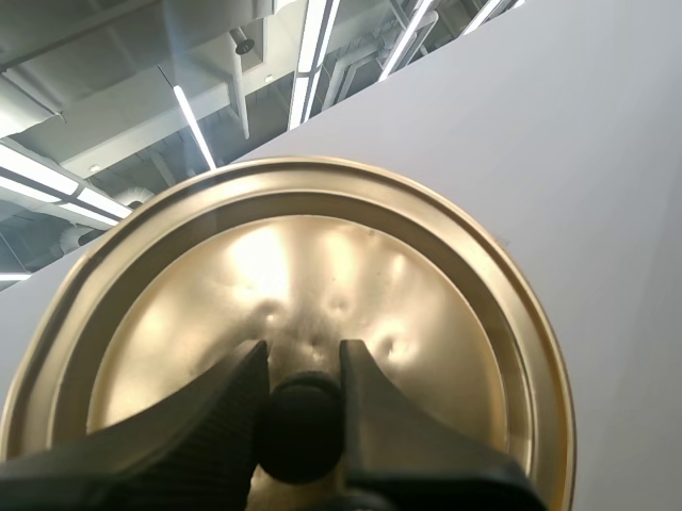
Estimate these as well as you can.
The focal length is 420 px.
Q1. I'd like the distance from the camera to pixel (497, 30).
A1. About 25.6 centimetres

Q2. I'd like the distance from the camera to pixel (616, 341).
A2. About 27.3 centimetres

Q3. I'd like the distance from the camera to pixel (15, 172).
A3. About 41.5 centimetres

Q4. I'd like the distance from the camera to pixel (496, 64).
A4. About 25.4 centimetres

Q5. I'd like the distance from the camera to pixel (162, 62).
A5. About 38.0 centimetres

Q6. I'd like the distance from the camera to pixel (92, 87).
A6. About 37.6 centimetres

